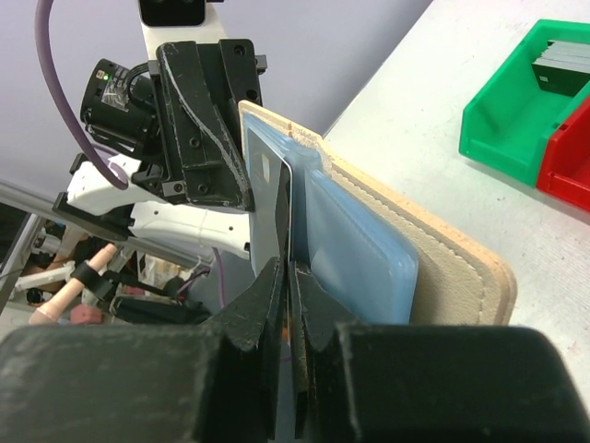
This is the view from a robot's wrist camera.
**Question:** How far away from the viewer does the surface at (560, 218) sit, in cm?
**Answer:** About 42 cm.

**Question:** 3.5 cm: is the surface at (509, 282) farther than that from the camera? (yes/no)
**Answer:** Yes.

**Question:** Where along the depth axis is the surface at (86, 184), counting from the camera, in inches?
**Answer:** About 19 in.

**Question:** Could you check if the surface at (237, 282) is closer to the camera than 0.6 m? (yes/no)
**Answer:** No.

